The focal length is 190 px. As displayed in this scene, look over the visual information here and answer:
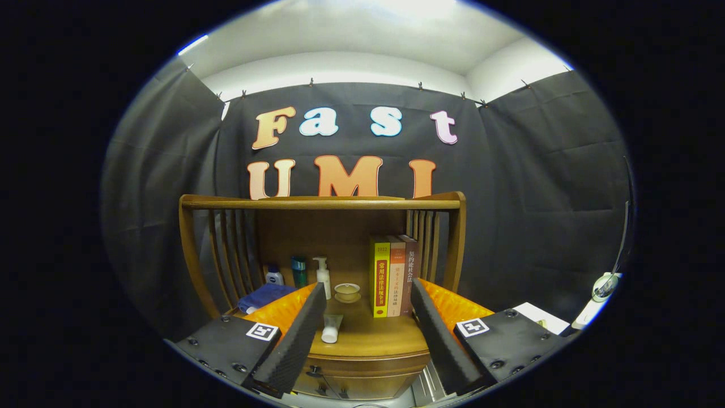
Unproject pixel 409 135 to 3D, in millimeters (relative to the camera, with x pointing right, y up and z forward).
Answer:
(310, 638, 1237)

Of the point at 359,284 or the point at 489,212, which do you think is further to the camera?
the point at 489,212

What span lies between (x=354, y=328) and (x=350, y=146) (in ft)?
3.809

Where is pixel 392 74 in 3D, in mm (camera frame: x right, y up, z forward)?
(227, 1442, 1240)

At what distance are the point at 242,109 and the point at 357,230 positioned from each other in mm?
1501

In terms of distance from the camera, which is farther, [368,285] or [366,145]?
[366,145]

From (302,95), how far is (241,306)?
61.76 inches

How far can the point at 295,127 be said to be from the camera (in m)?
1.123

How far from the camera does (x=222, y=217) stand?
1.301 feet

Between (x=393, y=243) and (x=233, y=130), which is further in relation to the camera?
(x=233, y=130)

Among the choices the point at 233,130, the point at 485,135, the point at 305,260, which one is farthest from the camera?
the point at 485,135

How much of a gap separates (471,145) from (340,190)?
1.116m

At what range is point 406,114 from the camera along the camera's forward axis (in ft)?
4.104

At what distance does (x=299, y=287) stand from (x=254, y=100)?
64.04 inches

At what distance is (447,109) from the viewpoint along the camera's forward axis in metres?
1.287

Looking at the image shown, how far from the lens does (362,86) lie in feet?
3.961

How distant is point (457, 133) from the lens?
1292mm

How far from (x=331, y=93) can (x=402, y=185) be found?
1018mm

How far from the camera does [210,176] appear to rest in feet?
2.901

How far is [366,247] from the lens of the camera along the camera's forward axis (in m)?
0.609

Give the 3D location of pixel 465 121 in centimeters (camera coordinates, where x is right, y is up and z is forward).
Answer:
(85.8, 90.0, 127.5)

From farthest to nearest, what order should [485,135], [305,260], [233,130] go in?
[485,135] > [233,130] > [305,260]

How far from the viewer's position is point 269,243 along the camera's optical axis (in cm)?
58.9
